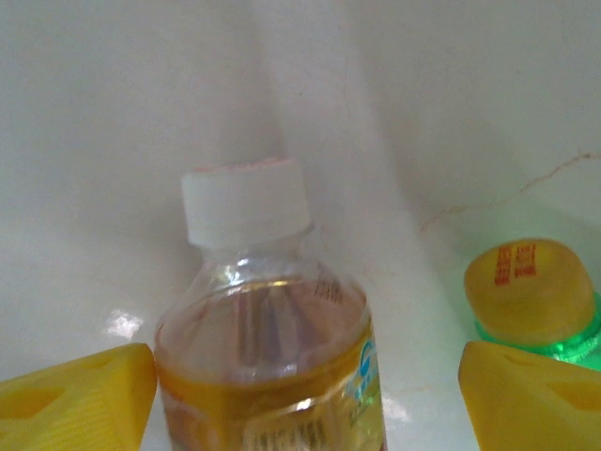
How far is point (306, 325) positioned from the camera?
0.089 meters

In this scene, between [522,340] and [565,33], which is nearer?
[522,340]

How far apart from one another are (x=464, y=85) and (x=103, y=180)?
119mm

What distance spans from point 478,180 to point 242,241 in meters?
0.082

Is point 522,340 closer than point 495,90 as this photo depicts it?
Yes

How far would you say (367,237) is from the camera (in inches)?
5.02

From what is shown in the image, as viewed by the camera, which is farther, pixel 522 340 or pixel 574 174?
pixel 574 174

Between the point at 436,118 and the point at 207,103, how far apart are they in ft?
0.241

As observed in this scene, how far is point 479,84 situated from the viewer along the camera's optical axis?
0.390ft

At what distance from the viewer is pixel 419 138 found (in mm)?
121

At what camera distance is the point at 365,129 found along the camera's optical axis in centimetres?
11.9

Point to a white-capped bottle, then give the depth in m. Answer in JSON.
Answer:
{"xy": [268, 349], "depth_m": 0.082}

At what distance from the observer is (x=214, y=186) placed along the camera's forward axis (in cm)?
11.3

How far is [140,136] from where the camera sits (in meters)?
0.114

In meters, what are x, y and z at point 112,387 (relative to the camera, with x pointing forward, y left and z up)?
(0.075, 0.039, -0.034)

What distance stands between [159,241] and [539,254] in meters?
0.113

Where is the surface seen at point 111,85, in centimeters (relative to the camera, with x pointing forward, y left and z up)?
(10.9, 5.7, 4.2)

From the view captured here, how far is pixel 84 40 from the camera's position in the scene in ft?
0.348
